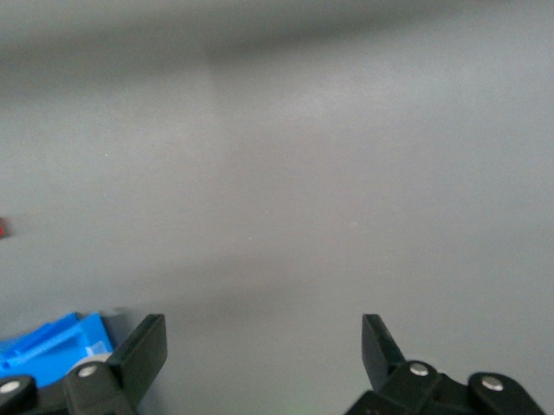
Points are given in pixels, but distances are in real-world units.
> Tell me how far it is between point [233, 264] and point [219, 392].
I'd say 26.2 cm.
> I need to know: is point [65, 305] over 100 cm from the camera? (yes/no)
No
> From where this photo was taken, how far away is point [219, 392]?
About 65.3 cm.
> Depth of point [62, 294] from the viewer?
62.1 cm from the camera.
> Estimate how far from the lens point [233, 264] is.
61.4 cm from the camera.
